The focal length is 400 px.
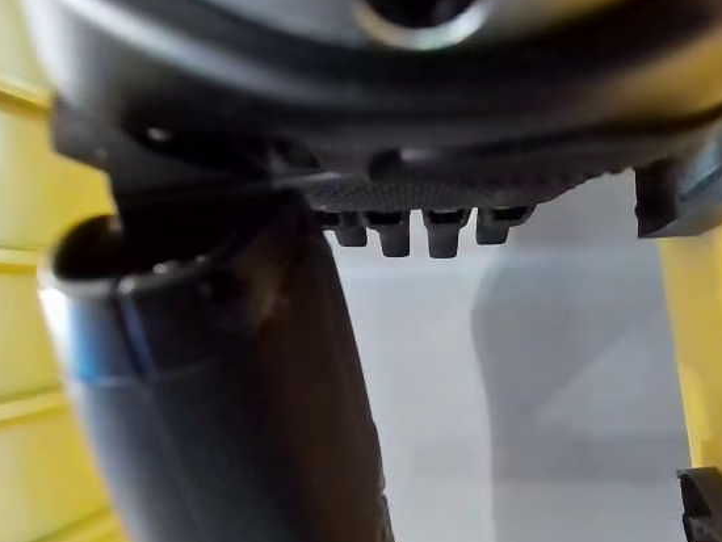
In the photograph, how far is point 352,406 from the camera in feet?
0.209

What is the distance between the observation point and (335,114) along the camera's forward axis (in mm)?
86

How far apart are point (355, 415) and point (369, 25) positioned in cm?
7.1

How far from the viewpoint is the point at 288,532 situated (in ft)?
0.179

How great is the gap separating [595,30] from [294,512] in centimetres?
9.8

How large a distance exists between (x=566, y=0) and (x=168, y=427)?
0.092 metres

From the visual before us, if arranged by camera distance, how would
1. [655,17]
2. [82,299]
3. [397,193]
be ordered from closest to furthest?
[82,299] → [655,17] → [397,193]

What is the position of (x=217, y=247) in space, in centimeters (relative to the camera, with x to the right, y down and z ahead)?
(-1.6, -0.3, 4.7)

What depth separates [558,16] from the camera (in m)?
0.074

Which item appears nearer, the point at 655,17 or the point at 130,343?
the point at 130,343

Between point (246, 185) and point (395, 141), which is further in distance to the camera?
point (395, 141)

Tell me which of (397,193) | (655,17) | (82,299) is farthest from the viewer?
(397,193)

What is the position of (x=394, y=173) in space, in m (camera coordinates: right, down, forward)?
(0.008, -0.024, 0.098)

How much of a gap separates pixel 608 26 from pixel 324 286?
72mm

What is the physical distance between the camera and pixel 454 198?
11.6 cm

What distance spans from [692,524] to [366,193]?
0.114m

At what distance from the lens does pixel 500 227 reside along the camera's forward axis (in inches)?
5.05

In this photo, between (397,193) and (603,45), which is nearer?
(603,45)

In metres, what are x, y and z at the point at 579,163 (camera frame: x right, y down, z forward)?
(0.027, -0.013, 0.049)

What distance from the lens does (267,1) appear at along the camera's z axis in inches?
2.87

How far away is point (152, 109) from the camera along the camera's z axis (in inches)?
3.55

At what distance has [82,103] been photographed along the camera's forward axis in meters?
0.083

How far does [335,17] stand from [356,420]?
0.238ft
